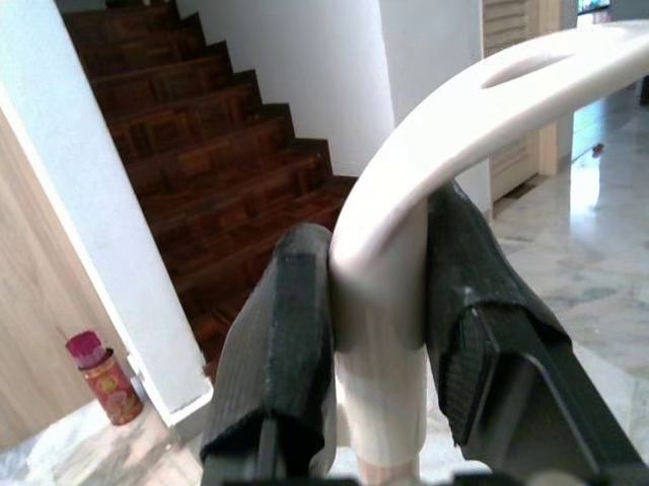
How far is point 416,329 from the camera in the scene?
3.13 inches

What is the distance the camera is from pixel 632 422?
35.58 inches

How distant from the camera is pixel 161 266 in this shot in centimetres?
99.6

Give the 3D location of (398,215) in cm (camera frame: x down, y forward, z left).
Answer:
(-0.3, 6.4, -1.1)

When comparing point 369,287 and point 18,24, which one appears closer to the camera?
point 369,287

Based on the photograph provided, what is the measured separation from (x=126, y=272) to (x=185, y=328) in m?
0.217

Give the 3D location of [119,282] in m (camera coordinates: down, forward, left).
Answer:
(0.108, 0.943, 0.476)

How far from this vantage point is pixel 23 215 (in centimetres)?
115.6

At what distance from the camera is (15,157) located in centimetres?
111.8

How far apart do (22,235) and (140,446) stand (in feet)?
2.249

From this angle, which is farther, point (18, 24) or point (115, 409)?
point (115, 409)

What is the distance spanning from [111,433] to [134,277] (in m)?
0.590

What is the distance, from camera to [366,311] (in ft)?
0.248

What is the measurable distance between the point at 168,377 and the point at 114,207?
465 millimetres

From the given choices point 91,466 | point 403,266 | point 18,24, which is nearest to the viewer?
point 403,266

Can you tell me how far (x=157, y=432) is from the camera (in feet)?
3.883

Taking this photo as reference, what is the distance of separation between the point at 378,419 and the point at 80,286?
56.04 inches

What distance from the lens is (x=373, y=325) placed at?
77 millimetres

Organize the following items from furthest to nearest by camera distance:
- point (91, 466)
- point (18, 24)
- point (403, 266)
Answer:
1. point (91, 466)
2. point (18, 24)
3. point (403, 266)

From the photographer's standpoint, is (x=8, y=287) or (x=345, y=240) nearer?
(x=345, y=240)

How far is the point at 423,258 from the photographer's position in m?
0.072

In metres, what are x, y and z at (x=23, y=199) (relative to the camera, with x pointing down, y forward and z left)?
(-0.102, 1.149, 0.848)

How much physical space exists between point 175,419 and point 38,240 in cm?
65.5
